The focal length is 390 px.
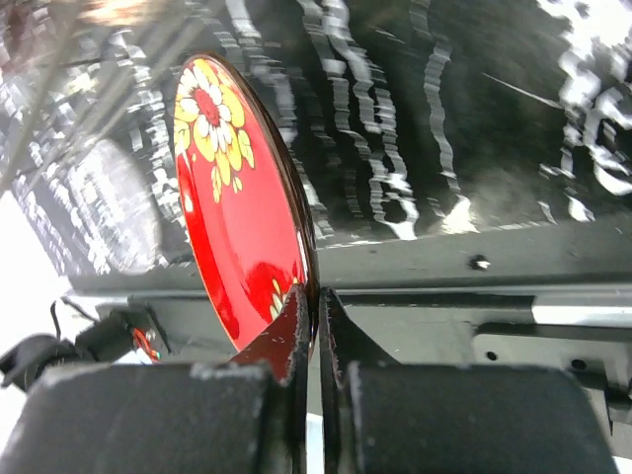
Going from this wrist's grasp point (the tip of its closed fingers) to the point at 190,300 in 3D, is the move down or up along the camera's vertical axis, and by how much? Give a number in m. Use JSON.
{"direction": "down", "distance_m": 0.046}

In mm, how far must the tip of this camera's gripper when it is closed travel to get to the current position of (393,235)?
93

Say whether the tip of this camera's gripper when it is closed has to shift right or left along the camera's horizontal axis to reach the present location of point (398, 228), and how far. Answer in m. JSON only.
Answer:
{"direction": "right", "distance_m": 0.047}

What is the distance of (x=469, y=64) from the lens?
165 millimetres

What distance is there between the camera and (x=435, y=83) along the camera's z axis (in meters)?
0.176

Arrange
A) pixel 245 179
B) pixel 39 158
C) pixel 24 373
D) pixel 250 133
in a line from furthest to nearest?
pixel 39 158, pixel 24 373, pixel 245 179, pixel 250 133

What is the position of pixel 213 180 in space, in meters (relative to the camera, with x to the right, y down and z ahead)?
(-0.056, -0.032, 0.205)

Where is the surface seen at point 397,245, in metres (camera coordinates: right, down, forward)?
(0.046, 0.002, 0.231)

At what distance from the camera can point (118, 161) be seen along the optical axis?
0.385 metres

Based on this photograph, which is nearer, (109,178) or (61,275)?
(109,178)

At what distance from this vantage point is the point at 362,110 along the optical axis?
0.204 metres

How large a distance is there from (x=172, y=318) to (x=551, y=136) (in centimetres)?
44.0

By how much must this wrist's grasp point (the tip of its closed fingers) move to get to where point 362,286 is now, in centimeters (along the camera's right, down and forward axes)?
(3.1, 1.2, 11.6)

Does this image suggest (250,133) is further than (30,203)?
No

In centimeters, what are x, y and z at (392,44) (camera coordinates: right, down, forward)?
(3.4, -9.2, 18.0)

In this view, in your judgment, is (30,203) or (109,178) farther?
(30,203)

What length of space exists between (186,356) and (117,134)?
10.97 inches

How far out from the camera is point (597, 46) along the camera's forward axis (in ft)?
0.453

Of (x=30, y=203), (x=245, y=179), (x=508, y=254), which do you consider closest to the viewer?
(x=245, y=179)

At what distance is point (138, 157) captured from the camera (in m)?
0.359

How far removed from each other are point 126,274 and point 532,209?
0.488 m

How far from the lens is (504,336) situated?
201mm

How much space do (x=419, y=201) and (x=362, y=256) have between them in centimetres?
5.8

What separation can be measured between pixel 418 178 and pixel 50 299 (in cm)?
81.1

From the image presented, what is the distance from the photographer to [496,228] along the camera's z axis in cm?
18.9

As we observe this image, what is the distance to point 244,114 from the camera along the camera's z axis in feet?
0.488

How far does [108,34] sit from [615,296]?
1.255 feet
